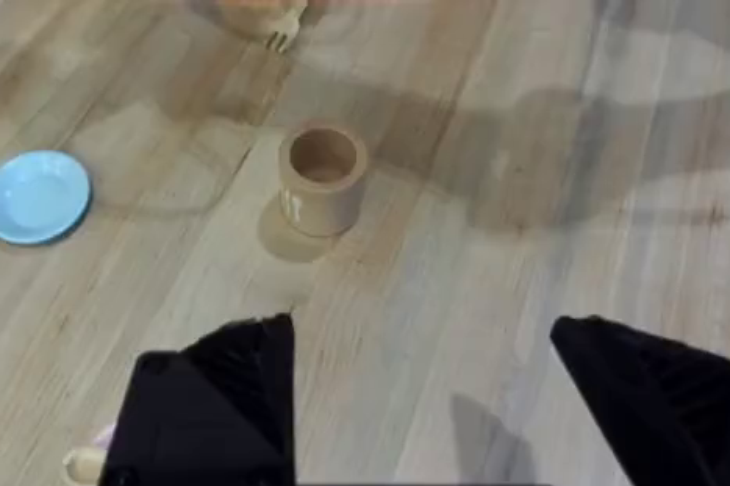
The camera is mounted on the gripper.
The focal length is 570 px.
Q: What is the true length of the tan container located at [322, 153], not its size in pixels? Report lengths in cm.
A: About 7.7 cm, I think.
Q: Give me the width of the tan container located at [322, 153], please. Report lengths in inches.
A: roughly 2.0 in
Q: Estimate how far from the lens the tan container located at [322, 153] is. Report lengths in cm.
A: I'd estimate 38.9 cm.
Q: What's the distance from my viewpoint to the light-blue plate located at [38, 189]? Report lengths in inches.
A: That's 16.7 in.
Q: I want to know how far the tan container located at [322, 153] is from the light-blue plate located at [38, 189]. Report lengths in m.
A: Looks like 0.214 m.
